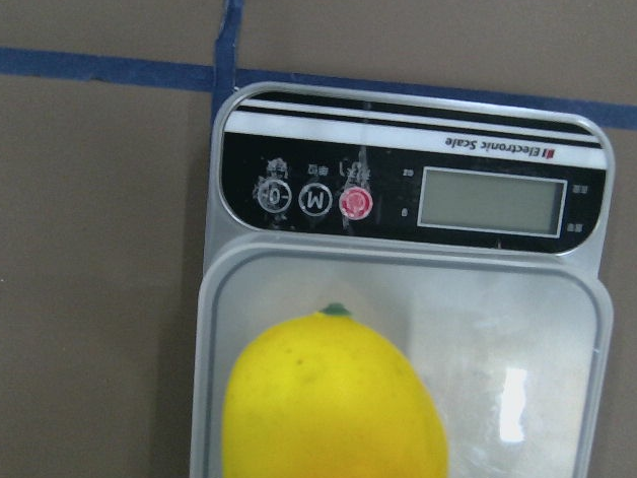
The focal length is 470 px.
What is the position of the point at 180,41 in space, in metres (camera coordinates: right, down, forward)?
(-0.052, -0.075, 0.178)

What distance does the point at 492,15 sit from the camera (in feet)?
0.605

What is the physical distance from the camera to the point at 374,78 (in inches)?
7.25

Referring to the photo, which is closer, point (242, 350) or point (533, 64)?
point (242, 350)

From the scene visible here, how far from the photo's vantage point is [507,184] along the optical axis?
0.559 ft

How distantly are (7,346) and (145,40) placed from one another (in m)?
0.132

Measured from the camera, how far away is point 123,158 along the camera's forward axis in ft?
0.595

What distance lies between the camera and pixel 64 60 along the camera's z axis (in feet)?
0.577

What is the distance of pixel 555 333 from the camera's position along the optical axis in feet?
0.535

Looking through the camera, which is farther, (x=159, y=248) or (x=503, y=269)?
(x=159, y=248)

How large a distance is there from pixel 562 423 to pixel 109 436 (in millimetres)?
177

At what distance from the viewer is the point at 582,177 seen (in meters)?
0.172

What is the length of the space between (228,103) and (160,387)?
0.384 ft

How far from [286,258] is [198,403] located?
0.191ft

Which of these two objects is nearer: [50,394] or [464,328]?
[464,328]

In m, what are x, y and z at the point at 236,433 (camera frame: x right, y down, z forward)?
(-0.024, 0.058, 0.139)

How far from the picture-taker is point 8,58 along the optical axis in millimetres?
174

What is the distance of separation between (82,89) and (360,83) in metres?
0.106

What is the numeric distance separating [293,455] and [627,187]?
0.558 feet

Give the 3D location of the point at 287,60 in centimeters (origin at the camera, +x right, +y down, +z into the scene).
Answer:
(-1.2, -6.8, 18.1)

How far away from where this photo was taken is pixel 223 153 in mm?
163
